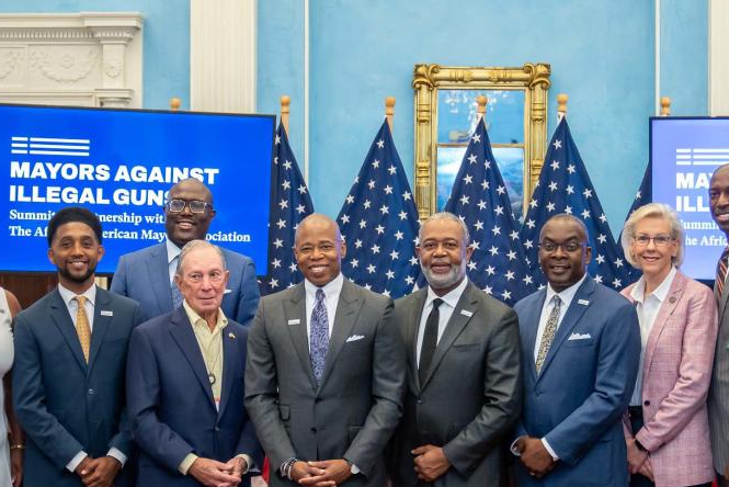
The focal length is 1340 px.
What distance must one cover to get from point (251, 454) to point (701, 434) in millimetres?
1545

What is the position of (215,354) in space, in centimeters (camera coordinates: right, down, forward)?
(-50, 38, 462)

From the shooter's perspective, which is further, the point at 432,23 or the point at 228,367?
the point at 432,23

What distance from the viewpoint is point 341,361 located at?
4466 mm

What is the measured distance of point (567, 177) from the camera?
677cm

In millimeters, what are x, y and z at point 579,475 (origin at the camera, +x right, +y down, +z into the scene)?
(715, 773, 4437)

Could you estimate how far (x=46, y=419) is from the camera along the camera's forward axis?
15.0ft

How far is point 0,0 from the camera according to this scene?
7.31m

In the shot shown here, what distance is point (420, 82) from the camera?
7.15 m

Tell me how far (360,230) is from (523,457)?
8.53 ft

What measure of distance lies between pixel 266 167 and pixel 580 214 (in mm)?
1584

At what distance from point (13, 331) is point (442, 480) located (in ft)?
5.07

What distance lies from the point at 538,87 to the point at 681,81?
0.76m

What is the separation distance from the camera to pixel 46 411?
4.61 m

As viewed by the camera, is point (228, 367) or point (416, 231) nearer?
point (228, 367)

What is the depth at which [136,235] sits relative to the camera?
6.53 meters

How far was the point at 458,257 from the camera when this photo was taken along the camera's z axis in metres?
4.54

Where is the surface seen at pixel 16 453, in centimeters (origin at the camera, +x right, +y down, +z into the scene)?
(-125, 76, 498)

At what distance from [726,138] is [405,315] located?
2.42m

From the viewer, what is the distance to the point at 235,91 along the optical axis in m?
7.11
